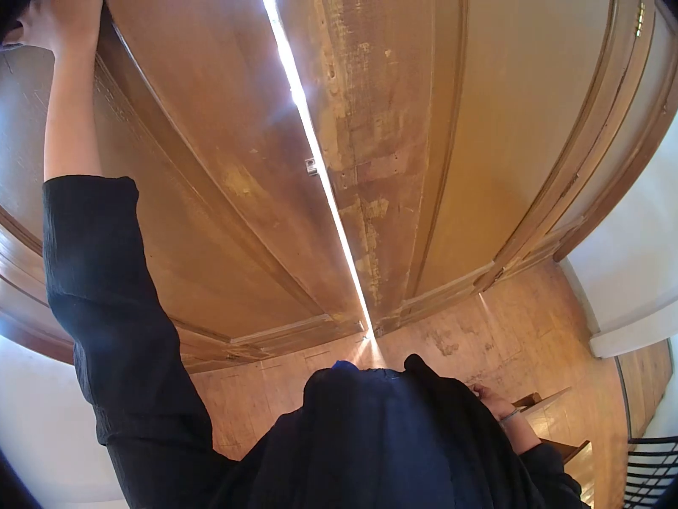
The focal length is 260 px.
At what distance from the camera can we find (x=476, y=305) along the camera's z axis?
135.6cm

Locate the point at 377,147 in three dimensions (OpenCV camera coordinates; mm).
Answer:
(43, -118, 269)

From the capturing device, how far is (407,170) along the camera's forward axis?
1.038ft

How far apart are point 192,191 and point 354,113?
230 mm

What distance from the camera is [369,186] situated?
32.4 cm

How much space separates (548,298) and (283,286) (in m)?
1.590

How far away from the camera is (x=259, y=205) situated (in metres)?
0.352

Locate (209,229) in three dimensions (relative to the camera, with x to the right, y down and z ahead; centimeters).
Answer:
(-20.5, -3.8, 37.6)

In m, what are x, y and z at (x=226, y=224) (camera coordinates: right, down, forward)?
(-0.176, -0.046, 0.381)

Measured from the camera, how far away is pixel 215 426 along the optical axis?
120.3 cm

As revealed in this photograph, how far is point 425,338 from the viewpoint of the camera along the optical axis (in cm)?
132.9

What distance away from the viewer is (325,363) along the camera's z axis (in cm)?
133.8

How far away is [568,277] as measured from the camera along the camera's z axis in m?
1.197

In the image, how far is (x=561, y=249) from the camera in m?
1.176

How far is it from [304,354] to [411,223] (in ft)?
3.895

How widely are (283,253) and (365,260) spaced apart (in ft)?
0.519
